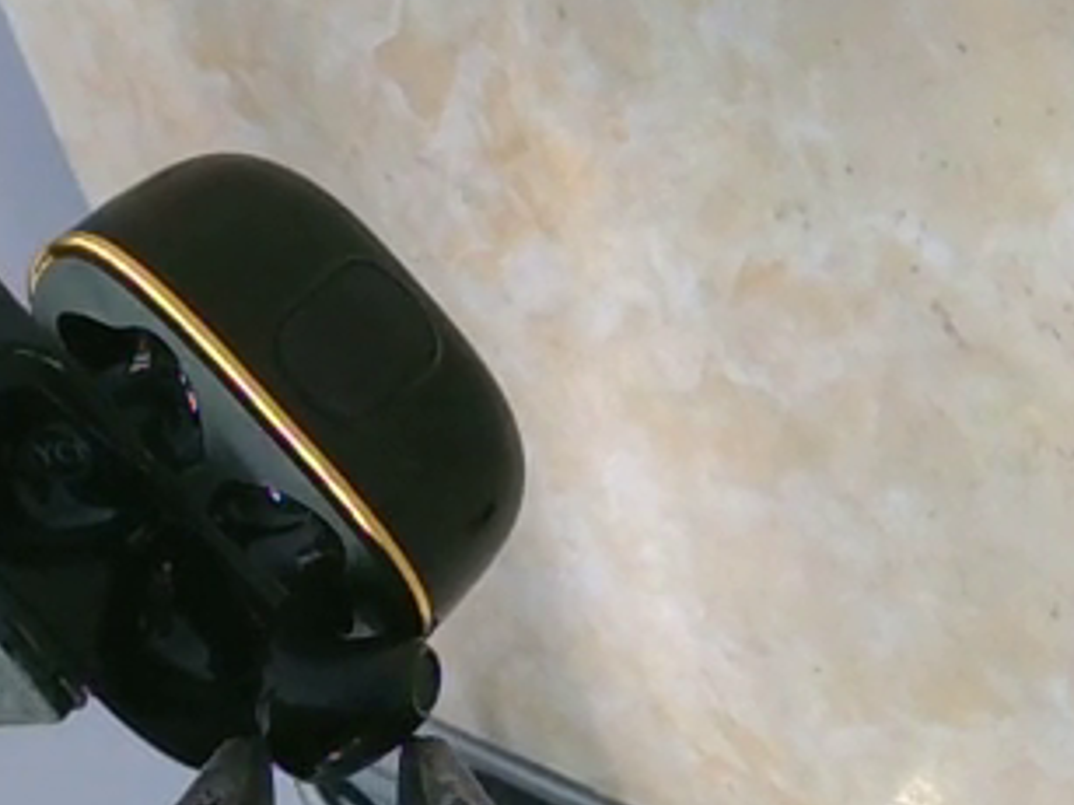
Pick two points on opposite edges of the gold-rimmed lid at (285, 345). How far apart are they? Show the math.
True size ≈ 5.0 cm
Endpoints: (122, 197), (503, 543)
Size in the image = √((503 - 122)² + (543 - 197)²) = 515 px
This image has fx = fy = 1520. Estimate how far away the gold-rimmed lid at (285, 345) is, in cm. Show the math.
Depth = focal length · true size / size in the image = 1520 · 5.0 / 515 = 14.8 cm
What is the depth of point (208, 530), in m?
0.158
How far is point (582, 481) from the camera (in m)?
0.428
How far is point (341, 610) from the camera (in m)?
0.151
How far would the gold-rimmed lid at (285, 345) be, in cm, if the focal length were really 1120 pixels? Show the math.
Depth = focal length · true size / size in the image = 1120 · 5.0 / 515 = 10.9 cm
